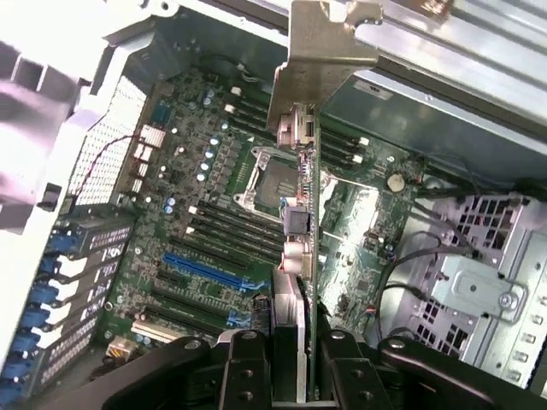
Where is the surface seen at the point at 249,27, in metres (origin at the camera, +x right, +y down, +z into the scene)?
(-0.016, -0.120, 0.221)

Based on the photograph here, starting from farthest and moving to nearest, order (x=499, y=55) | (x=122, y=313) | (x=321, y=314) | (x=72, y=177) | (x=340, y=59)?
(x=499, y=55), (x=122, y=313), (x=72, y=177), (x=321, y=314), (x=340, y=59)

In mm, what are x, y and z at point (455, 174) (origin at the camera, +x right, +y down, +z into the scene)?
(217, -41, 398)

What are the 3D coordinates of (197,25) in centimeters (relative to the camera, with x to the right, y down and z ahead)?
(-5.5, -13.6, 24.7)

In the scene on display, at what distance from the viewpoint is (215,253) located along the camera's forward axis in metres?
0.37

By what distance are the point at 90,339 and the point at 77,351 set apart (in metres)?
0.03

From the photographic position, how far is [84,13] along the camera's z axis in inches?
14.80

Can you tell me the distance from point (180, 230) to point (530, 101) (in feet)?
1.44

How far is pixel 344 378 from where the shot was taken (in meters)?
0.08

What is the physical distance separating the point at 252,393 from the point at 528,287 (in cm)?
34.0

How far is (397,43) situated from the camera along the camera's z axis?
39.1cm

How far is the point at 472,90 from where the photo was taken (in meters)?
0.39

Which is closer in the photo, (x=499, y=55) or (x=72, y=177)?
(x=72, y=177)

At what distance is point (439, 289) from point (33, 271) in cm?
32.3

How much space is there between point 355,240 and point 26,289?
301 millimetres

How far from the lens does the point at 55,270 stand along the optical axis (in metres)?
0.26

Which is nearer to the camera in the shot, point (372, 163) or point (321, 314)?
point (321, 314)

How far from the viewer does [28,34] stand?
14.74 inches

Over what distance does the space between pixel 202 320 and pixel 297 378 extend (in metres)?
0.28

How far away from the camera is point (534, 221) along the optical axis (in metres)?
0.31

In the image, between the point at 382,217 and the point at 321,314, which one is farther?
the point at 382,217

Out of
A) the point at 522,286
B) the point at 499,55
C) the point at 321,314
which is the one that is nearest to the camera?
the point at 321,314

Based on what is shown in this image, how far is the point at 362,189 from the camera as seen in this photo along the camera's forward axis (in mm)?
376
